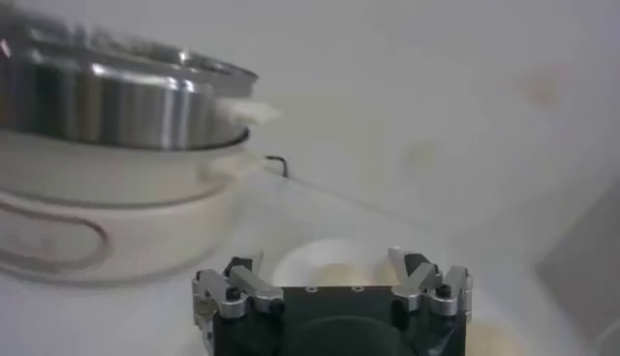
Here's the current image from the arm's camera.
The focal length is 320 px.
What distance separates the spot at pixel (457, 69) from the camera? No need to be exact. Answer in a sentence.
Seen from the camera, the spot at pixel (457, 69) lies at a depth of 22 inches.
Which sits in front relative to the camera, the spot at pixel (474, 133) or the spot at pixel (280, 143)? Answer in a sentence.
Looking at the spot at pixel (474, 133) and the spot at pixel (280, 143), what sits nearer the lens is the spot at pixel (474, 133).
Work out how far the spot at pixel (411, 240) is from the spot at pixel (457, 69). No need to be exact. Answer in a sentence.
The distance from the spot at pixel (411, 240) to the spot at pixel (457, 69) is 13 inches.
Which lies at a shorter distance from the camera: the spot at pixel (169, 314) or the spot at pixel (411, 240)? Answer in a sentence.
Of the two, the spot at pixel (169, 314) and the spot at pixel (411, 240), the one nearest the camera is the spot at pixel (169, 314).
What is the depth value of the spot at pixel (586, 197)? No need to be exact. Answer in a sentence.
The depth of the spot at pixel (586, 197) is 21 inches.
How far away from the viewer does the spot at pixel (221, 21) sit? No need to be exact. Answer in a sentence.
Looking through the camera, the spot at pixel (221, 21) is about 26 inches away.
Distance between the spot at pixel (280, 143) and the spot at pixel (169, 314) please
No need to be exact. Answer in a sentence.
Measured point to point, the spot at pixel (280, 143) and the spot at pixel (169, 314) are 18 inches apart.
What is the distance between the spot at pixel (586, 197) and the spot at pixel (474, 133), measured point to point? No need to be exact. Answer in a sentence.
The direct distance between the spot at pixel (586, 197) and the spot at pixel (474, 133) works out to 8 inches.
